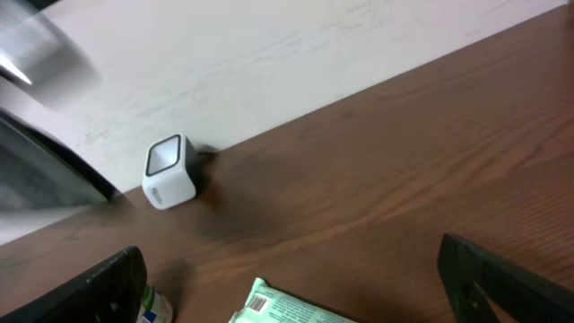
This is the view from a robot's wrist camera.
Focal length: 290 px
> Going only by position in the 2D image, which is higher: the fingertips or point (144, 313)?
The fingertips.
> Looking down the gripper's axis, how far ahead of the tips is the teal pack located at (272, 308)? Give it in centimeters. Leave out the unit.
10.2
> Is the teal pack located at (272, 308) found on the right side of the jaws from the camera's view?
No.
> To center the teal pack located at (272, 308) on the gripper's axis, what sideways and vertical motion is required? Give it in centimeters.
left by 1.1; down by 14.8
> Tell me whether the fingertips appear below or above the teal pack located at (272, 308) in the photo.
Above.
